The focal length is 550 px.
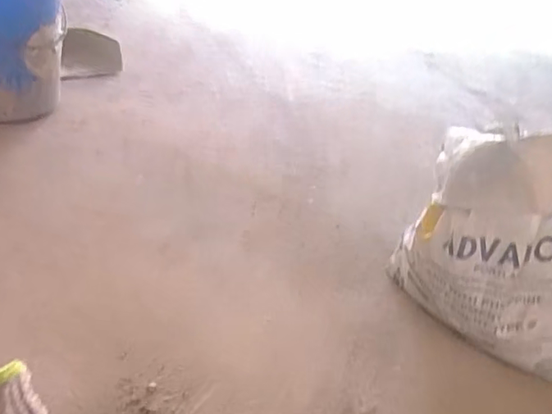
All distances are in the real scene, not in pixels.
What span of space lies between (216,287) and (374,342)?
26.5cm

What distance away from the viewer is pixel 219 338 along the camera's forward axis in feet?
2.624

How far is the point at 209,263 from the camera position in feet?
3.101

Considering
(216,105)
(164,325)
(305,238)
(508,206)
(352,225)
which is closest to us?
(508,206)

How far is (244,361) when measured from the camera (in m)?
0.770

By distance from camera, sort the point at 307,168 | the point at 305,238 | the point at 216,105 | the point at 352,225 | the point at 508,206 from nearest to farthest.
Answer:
the point at 508,206 < the point at 305,238 < the point at 352,225 < the point at 307,168 < the point at 216,105

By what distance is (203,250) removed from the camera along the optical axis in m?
0.976

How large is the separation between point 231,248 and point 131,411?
358 mm

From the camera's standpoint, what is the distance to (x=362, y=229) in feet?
3.651

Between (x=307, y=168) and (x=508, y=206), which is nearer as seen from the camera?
(x=508, y=206)

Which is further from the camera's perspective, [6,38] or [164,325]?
[6,38]

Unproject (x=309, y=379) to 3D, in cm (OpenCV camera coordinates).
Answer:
(4.6, 24.1, 75.8)

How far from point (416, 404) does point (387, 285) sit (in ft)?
0.863

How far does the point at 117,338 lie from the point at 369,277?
1.487ft

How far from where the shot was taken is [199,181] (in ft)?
4.081

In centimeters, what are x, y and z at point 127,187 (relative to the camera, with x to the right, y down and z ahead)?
(-29.7, -3.9, 108.2)

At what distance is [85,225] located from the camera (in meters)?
0.998

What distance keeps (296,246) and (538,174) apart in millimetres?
437

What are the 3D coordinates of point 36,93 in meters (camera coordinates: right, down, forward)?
(-0.596, -0.283, 1.341)

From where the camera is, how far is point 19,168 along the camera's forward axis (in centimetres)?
113.1

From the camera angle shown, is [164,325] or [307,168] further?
[307,168]

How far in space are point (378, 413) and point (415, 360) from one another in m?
0.119

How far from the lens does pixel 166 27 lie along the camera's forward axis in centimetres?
204.6
